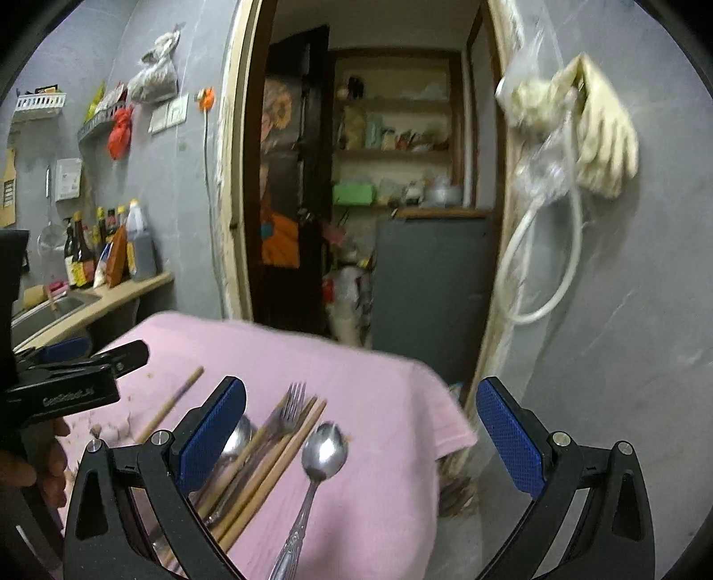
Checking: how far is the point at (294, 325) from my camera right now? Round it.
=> Looks like 162 cm.
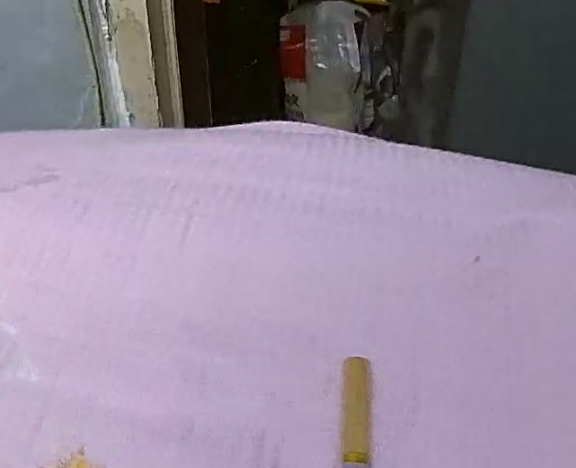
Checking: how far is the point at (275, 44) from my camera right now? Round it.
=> Looks like 128 cm.
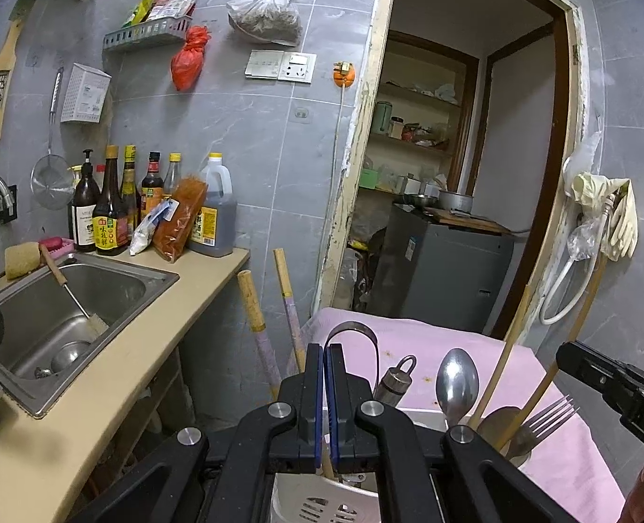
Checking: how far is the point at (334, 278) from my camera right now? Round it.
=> Looks like 81 cm.
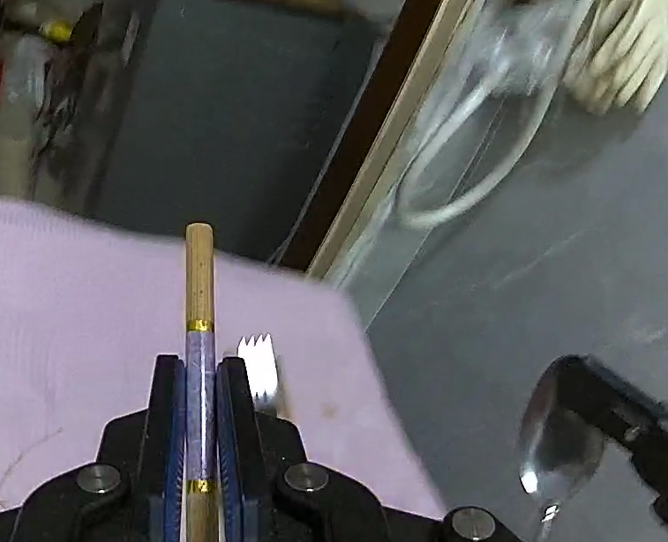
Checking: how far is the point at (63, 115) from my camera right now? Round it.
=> Looks like 142 cm.
